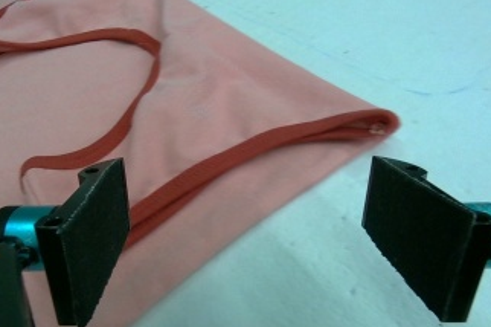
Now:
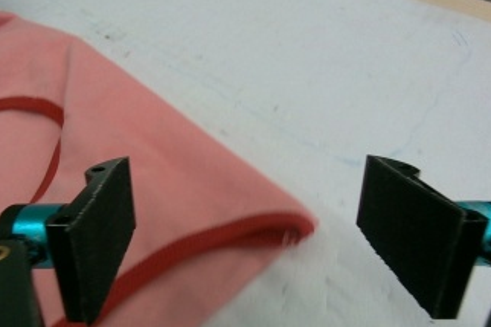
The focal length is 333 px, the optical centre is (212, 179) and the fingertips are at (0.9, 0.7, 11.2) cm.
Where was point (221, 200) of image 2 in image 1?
[307, 108]
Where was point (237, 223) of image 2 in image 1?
[326, 120]
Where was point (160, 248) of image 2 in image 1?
[254, 137]
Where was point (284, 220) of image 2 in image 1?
[373, 115]
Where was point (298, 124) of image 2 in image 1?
[368, 64]
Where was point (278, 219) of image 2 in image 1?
[366, 114]
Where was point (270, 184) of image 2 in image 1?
[353, 96]
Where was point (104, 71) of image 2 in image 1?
[190, 13]
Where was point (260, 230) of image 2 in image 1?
[350, 122]
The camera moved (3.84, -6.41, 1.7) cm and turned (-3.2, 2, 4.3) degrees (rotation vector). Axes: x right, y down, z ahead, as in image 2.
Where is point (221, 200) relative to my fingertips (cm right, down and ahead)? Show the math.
In image 1: (307, 108)
Lens distortion: small
With the camera's turn undone = (307, 108) rotated by (3.2, -2, -4.3) degrees = (290, 82)
Parallax in y = 82 - 200 = -118 px
Pixels from centre = 82 - 179 = -97 px
Depth = (focal length · move down - pixels from centre · move ahead) / parallax = (333 · (-6.41) - (-97) · 1.7) / (-118) = (-2134.53 - (-164.9)) / (-118) = -1969.63 / (-118) = 16.7 cm
Right of the camera = (x - centre x) · depth / focal length = (221 - 212) · 16.7 / 333 = 0.5 cm
Down from the camera = (y - centre y) · depth / focal length = (200 - 179) · 16.7 / 333 = 1.1 cm
From the fingertips = (right, down, depth) - fingertips = (0.5, 1.1, 16.7) - (0.9, 0.7, 11.2) = (-0.4, 0.4, 5.5) cm
If I closed now, would that point be between the fingertips? no
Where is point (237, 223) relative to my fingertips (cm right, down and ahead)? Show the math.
In image 1: (326, 120)
Lens distortion: small
With the camera's turn undone = (326, 120) rotated by (3.2, -2, -4.3) degrees = (309, 93)
Parallax in y = 93 - 223 = -130 px
Pixels from centre = 93 - 179 = -86 px
Depth = (focal length · move down - pixels from centre · move ahead) / parallax = (333 · (-6.41) - (-86) · 1.7) / (-130) = (-2134.53 - (-146.2)) / (-130) = -1988.33 / (-130) = 15.3 cm
Right of the camera = (x - centre x) · depth / focal length = (237 - 212) · 15.3 / 333 = 1.1 cm
Down from the camera = (y - centre y) · depth / focal length = (223 - 179) · 15.3 / 333 = 2.0 cm
From the fingertips = (right, down, depth) - fingertips = (1.1, 2.0, 15.3) - (0.9, 0.7, 11.2) = (0.2, 1.3, 4.1) cm
If I closed now, would that point be between the fingertips? no
